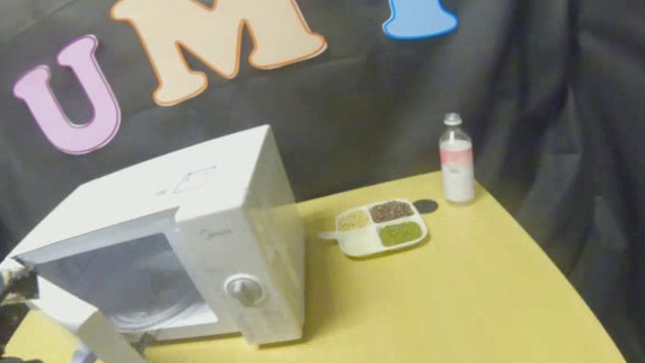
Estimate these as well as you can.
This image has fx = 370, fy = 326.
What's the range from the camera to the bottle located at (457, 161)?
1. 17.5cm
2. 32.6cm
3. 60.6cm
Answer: 3. 60.6cm
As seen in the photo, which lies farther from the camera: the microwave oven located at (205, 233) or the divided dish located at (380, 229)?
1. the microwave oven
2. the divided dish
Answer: 2. the divided dish
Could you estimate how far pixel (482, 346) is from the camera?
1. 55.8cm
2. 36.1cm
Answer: 2. 36.1cm
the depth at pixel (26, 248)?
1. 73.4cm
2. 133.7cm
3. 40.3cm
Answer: 3. 40.3cm
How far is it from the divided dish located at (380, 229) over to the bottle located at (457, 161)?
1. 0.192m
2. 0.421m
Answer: 1. 0.192m
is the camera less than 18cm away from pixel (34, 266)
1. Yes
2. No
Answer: 2. No
